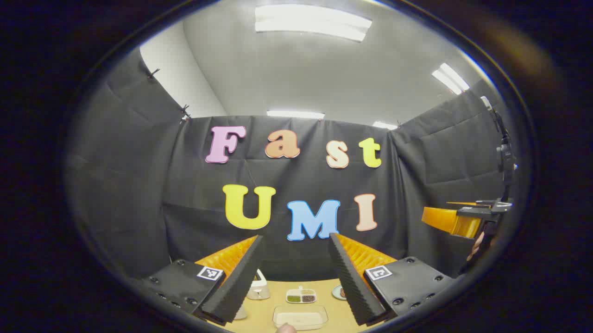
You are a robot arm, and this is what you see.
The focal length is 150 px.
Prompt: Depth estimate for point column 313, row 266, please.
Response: The distance between the lens and point column 313, row 266 is 85.3 centimetres.

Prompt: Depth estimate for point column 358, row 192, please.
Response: The distance between the lens and point column 358, row 192 is 90.4 centimetres.

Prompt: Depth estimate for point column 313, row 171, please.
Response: The distance between the lens and point column 313, row 171 is 100.2 centimetres.

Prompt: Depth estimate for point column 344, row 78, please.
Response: The distance between the lens and point column 344, row 78 is 203.0 centimetres.

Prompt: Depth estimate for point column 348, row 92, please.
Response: The distance between the lens and point column 348, row 92 is 238.7 centimetres.

